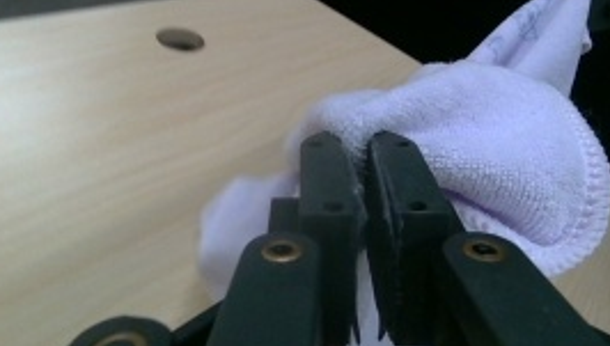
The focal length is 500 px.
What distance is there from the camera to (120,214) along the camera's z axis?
1.066 ft

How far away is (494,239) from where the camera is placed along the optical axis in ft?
0.241

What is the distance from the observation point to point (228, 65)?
49.5 cm

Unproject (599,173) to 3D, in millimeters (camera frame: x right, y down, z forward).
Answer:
(81, 0, 136)

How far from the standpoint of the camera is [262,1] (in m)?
0.633

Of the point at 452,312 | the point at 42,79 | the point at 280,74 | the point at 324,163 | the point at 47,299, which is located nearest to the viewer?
the point at 452,312

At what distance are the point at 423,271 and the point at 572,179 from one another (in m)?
0.075

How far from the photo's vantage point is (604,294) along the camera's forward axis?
0.393m

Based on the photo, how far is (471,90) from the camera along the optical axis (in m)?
0.139

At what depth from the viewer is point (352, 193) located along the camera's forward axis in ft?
0.277

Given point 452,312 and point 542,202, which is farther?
point 542,202

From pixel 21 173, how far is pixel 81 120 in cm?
6.7

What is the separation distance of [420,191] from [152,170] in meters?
0.306

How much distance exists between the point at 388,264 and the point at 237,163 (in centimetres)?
31.6

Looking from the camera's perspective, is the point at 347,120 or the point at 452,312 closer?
the point at 452,312

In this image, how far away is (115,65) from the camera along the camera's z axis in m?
0.446

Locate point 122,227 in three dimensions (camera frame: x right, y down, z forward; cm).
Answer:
(-11.5, 3.4, 31.7)

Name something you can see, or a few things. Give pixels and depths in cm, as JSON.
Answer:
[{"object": "towel", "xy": [512, 127], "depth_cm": 13.5}]
